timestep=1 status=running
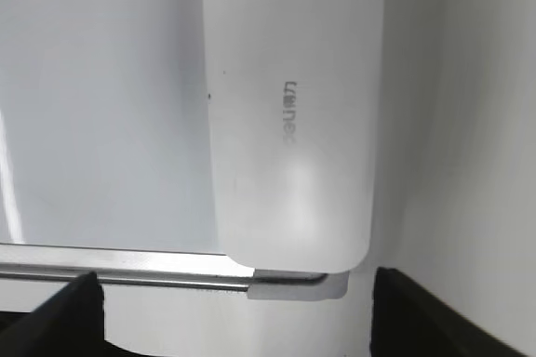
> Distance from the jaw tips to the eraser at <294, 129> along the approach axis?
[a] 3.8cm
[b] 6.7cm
b
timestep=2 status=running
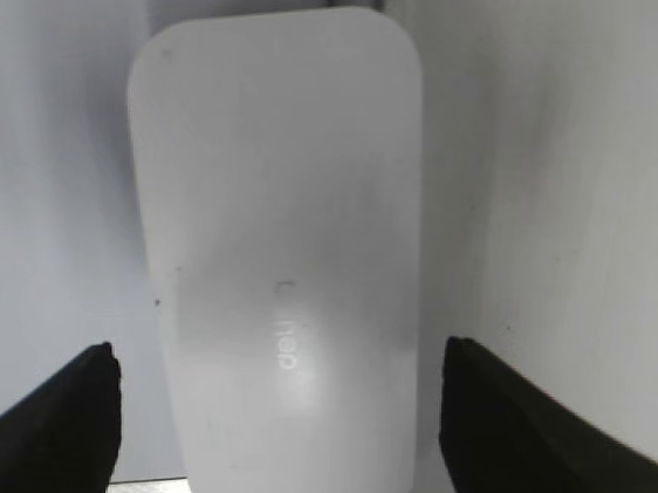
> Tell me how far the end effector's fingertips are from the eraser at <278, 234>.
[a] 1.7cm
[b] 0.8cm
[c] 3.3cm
c
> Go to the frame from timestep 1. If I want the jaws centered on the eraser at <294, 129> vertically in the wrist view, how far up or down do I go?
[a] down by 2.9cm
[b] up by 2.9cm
b
